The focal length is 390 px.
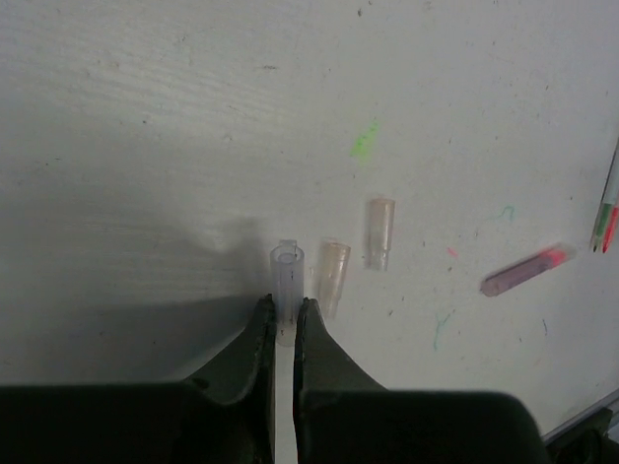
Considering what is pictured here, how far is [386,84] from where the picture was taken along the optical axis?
6.36 inches

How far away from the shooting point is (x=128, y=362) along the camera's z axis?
0.125 meters

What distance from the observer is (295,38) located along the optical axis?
0.132 metres

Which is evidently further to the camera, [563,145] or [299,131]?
[563,145]

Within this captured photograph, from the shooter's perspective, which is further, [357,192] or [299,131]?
[357,192]

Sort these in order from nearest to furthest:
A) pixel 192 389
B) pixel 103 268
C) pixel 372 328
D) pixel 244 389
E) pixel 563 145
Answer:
pixel 192 389
pixel 244 389
pixel 103 268
pixel 372 328
pixel 563 145

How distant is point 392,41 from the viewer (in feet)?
0.518

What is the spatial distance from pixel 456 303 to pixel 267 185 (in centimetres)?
15.6

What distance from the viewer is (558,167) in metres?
0.275

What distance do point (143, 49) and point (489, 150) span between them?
186 millimetres

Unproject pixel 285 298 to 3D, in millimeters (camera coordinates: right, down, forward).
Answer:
(-9, 24, 137)

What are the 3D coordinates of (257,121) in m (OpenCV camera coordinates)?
(-0.018, -0.038, 0.132)

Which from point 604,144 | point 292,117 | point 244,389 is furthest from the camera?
point 604,144

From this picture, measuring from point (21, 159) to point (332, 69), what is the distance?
0.339 ft

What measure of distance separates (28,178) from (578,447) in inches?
23.43

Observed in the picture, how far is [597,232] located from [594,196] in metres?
0.042

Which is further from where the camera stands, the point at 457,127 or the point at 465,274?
the point at 465,274

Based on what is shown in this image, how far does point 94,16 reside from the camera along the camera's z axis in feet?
0.324

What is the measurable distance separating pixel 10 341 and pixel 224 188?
74 mm

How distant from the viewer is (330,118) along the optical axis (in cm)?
14.9

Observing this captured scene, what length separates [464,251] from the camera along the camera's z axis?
0.227m

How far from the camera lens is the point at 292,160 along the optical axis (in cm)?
14.3

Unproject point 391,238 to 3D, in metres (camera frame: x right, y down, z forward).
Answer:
(0.040, 0.003, 0.186)
